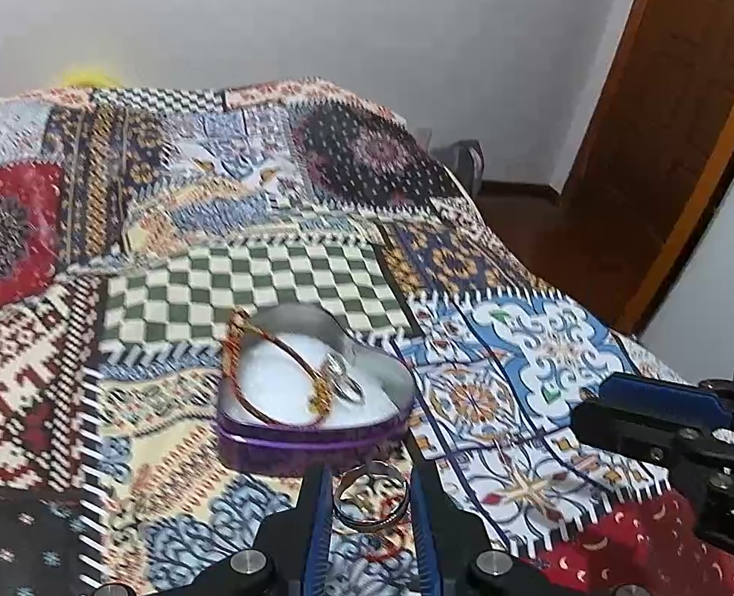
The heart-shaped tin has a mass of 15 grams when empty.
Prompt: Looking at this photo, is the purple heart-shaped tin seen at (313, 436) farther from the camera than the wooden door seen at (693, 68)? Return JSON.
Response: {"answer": false}

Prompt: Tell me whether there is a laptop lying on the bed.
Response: No, there isn't.

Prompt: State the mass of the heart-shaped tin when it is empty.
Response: The empty heart-shaped tin has a mass of 15 grams.

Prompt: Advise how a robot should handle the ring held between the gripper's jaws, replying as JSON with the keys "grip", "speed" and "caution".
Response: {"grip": "light but secure, so the band is not bent or scratched", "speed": "slow and smooth", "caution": "keep it over a soft surface or container in case it slips"}

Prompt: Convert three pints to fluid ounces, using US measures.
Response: 48 US fluid ounces

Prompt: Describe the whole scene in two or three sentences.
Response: A gripper holds a ring above a bed covered with a colourful patchwork-patterned bedspread. In front of it is an open heart-shaped tin with a white lining, holding a reddish cord bracelet and some silvery rings. A pale wall and a brown wooden door are visible in the background.

